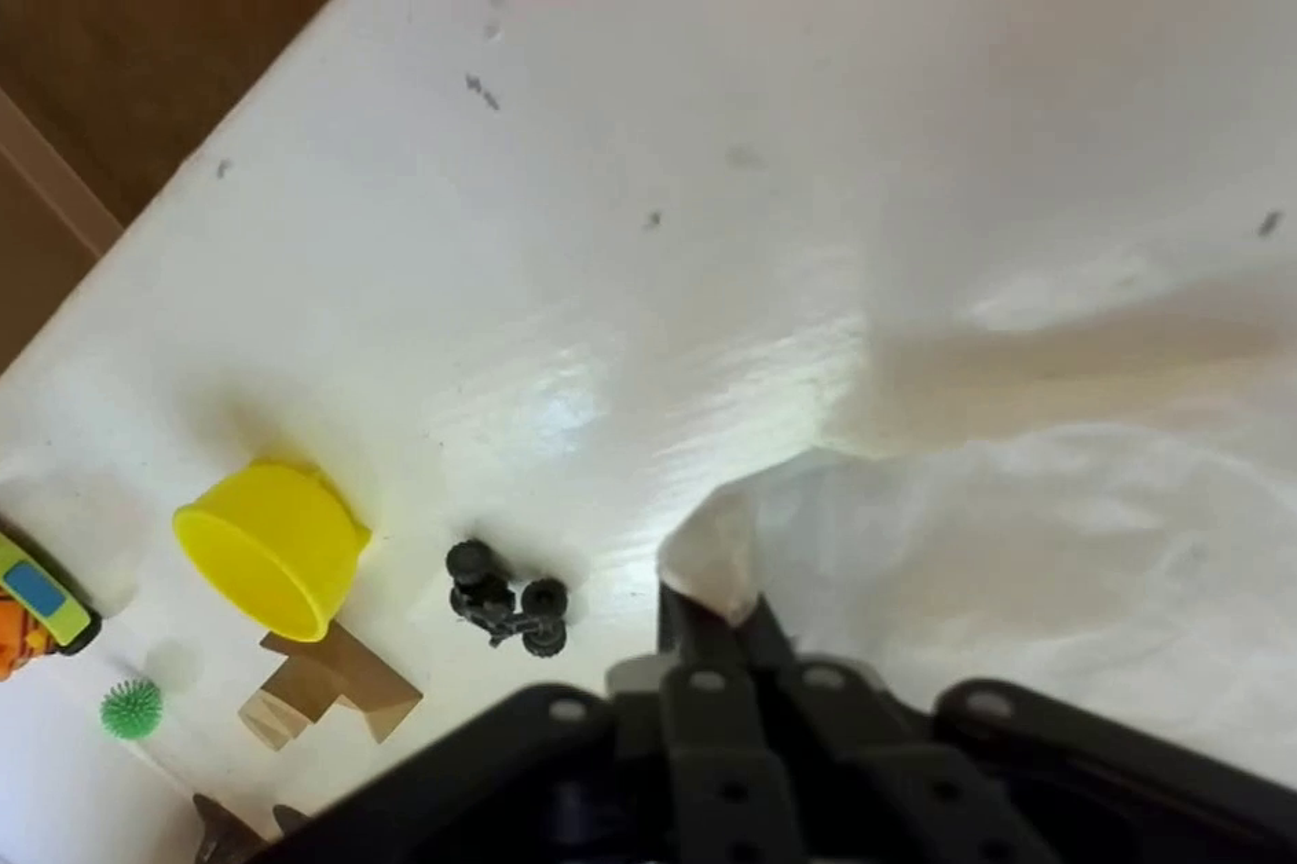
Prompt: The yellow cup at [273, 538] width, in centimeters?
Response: 5 cm

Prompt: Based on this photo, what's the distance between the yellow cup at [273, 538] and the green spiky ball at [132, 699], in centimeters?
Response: 42 cm

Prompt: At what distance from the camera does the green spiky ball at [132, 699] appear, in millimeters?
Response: 657 mm

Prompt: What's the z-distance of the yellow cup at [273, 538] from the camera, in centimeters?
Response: 30 cm

